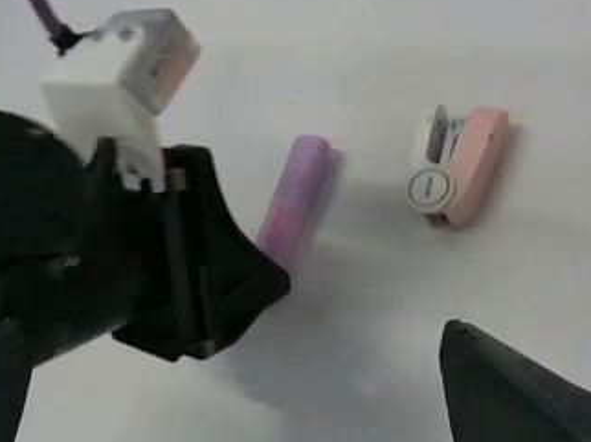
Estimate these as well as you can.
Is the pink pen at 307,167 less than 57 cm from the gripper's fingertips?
Yes.
